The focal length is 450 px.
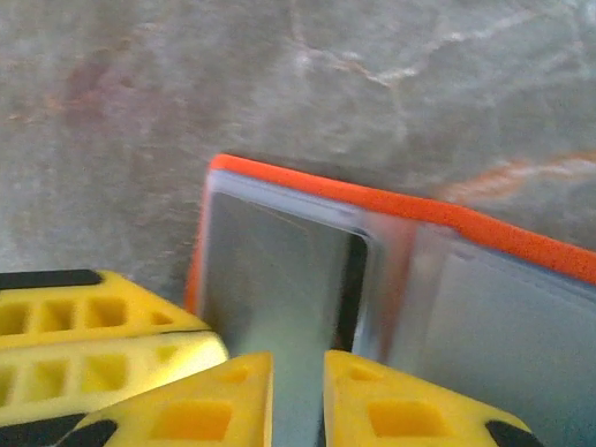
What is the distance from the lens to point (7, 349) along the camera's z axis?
10.7 cm

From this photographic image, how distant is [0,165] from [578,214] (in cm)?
27.9

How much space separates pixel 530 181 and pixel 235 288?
3.23 inches

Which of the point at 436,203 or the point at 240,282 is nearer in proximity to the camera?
the point at 436,203

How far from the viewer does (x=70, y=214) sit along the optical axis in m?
0.202

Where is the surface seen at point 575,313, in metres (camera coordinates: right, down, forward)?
(0.049, 0.016, 0.079)

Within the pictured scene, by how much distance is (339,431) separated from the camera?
6.8 cm

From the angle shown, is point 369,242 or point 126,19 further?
point 126,19

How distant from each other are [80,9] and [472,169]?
17.5 cm

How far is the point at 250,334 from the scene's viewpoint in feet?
0.419

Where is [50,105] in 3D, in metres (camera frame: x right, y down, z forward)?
(-0.116, -0.055, 0.208)

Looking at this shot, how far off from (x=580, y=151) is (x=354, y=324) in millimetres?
59

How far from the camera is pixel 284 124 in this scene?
0.121 metres

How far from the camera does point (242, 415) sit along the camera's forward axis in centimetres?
6.7

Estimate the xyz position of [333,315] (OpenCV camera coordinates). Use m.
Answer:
(0.009, 0.022, 0.110)

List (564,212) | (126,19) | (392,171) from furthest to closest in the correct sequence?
(126,19)
(392,171)
(564,212)

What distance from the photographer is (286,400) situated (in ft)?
0.394

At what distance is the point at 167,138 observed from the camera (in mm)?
153

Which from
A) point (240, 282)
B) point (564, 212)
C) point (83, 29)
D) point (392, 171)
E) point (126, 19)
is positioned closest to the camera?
point (564, 212)

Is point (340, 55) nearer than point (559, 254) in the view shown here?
No

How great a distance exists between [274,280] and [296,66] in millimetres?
57

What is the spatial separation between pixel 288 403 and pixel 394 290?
1.75 inches

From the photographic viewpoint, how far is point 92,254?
0.630 feet
